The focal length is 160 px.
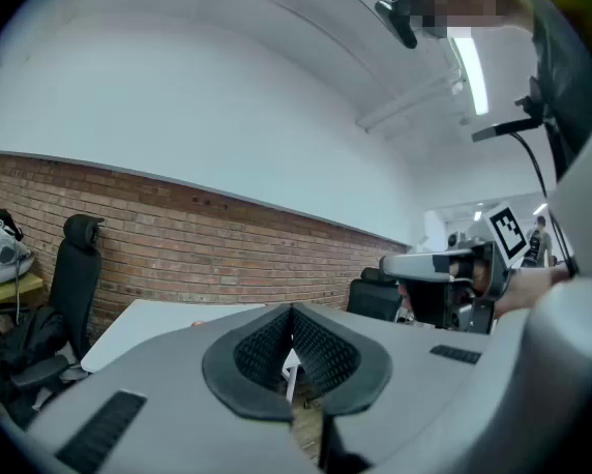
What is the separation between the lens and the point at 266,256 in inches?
42.06

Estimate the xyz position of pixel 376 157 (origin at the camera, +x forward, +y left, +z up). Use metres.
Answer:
(1.846, -1.090, 1.065)

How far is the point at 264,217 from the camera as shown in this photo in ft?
3.51

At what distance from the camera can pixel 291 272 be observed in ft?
3.86

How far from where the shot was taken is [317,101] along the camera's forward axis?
1.27m

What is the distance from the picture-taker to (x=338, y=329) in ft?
0.24

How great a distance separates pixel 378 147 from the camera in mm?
1930

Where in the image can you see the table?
(148, 322)

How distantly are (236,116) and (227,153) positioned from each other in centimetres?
30.0

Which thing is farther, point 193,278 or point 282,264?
point 282,264

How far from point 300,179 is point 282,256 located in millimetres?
580

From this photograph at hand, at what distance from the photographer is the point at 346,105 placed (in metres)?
1.57

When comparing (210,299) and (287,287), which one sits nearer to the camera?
(210,299)

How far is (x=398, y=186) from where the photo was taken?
2254 mm

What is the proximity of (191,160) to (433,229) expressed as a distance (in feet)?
14.09

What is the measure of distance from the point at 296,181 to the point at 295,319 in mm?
1075

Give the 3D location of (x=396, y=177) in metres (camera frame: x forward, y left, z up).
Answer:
(2.250, -1.683, 0.980)

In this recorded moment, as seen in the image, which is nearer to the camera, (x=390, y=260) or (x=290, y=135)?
(x=390, y=260)
